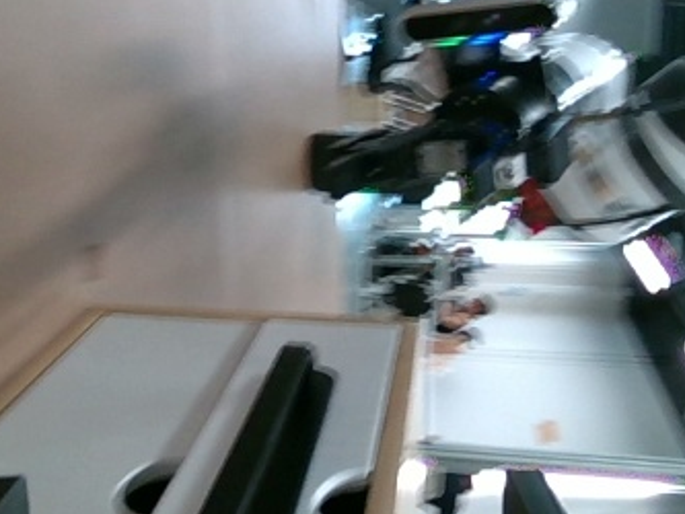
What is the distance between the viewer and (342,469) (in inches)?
13.46

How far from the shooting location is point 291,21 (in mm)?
1053

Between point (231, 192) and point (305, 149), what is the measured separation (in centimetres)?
39.9

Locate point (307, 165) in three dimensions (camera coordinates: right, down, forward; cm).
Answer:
(-5.4, -14.1, 121.3)

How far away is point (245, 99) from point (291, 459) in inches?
22.64

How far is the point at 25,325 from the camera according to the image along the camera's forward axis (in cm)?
43.2

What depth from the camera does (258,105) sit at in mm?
897

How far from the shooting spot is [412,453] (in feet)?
1.259

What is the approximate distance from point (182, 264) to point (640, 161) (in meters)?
0.381

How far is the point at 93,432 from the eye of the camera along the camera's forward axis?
37.0 cm

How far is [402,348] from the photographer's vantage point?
17.49 inches

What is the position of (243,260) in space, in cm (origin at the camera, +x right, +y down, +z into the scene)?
(-10.7, 0.2, 86.7)

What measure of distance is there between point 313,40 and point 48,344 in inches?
33.78

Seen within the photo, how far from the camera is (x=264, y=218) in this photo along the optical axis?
957 mm

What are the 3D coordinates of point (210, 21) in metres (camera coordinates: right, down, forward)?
(-0.120, -0.215, 0.709)

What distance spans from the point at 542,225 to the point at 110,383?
0.412 metres

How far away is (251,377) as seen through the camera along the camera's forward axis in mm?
413
